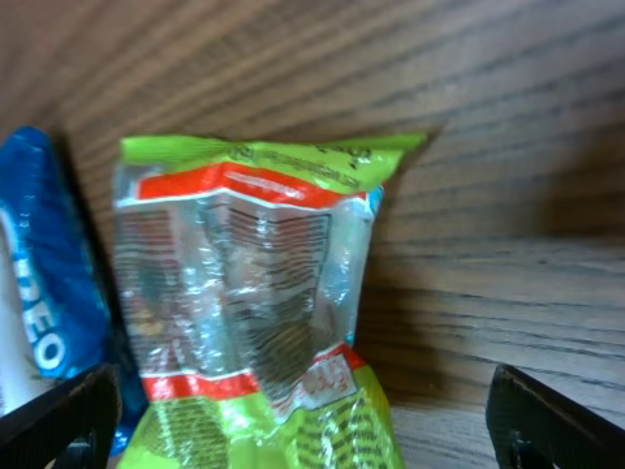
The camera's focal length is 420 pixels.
Estimate the distance between the camera and the point at (513,418). Use cm.
8.4 centimetres
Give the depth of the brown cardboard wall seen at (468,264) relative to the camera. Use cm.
no brown cardboard wall visible
At which pixel can you see a brown wood-grain desk, and how far away, in cm?
(564,156), 11.4 centimetres
I want to know how far the point at (60,425) is from the green crinkled plastic snack bag seen at (254,298). Use cm.
6.5 centimetres
